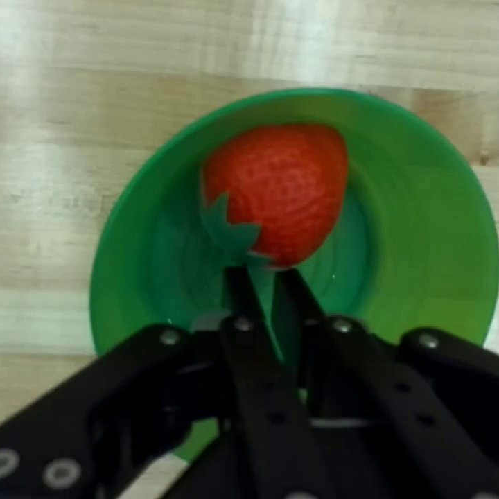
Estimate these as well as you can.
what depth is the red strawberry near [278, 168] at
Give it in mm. 146 mm
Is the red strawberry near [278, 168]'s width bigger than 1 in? yes
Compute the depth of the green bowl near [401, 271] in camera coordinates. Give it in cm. 18.2 cm
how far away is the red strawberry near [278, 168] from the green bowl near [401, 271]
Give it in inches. 2.7 in
